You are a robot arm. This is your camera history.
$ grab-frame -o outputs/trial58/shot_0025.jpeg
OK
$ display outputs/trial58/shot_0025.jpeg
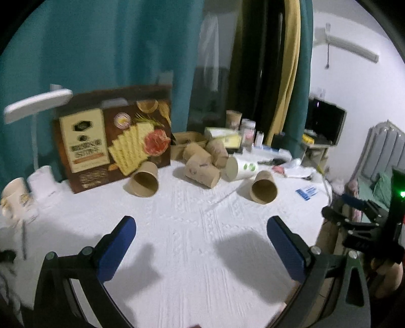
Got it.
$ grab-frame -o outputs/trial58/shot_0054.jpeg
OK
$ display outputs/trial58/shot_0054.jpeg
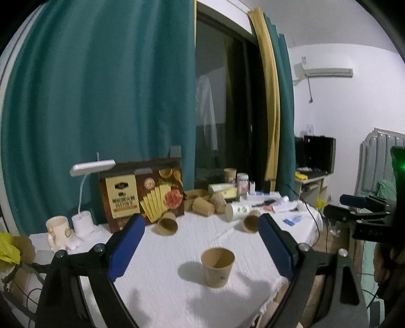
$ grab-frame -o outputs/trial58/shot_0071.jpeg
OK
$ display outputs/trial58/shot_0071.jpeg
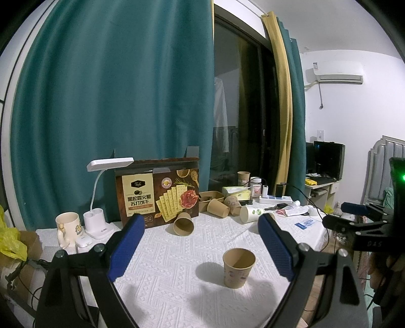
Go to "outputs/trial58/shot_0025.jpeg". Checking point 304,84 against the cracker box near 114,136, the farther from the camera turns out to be point 304,84.
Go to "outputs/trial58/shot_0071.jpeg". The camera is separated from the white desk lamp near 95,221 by forty-four centimetres.
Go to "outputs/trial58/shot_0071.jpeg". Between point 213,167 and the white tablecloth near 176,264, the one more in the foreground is the white tablecloth near 176,264.
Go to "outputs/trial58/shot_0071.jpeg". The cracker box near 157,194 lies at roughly fifty-five centimetres from the camera.
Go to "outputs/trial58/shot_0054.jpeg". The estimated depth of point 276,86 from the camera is one hundred two centimetres.
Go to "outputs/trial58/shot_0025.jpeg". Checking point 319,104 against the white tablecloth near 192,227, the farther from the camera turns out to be point 319,104.
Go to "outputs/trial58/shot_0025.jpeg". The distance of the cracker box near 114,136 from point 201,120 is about ninety-six centimetres.
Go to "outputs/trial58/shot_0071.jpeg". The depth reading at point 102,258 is six centimetres.
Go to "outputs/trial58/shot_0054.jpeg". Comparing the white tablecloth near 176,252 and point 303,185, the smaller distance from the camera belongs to the white tablecloth near 176,252.
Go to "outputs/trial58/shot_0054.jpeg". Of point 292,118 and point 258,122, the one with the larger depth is point 258,122.
